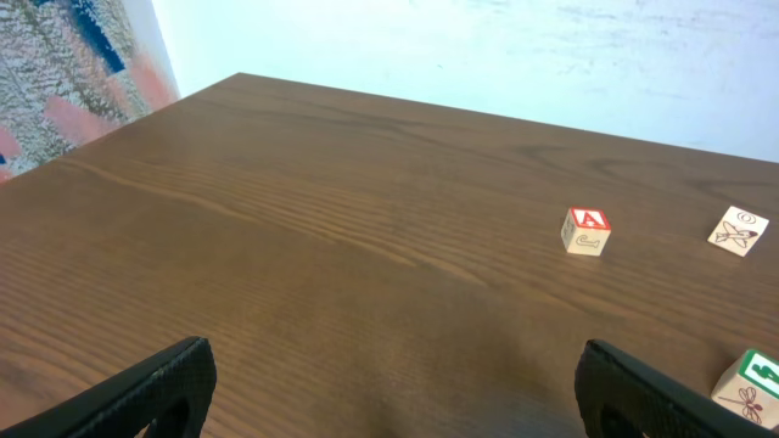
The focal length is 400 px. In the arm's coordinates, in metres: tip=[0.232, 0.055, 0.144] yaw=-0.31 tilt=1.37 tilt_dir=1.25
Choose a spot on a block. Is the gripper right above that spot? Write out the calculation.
Block: pixel (737, 232)
Spot straight below the gripper: below the image
Gap right in the image ≈ 0.318 m
Gap up in the image ≈ 0.218 m
Image right, in the arm's axes = (cos(yaw), sin(yaw)) = (cos(-0.31), sin(-0.31)) = (0.952, -0.305)
Image up, in the arm's axes = (-sin(yaw), cos(yaw)) = (0.305, 0.952)
Move = gap right × image right + gap up × image up = 0.318 × (0.952, -0.305) + 0.218 × (0.305, 0.952) = (0.369, 0.111) m
New position = tip + move = (0.232, 0.055) + (0.369, 0.111) = (0.601, 0.166) m
Length of the move = √(0.369² + 0.111²) = 0.385 m
Lined up (within 0.02 m)? 0.385 ≥ 0.02, so no
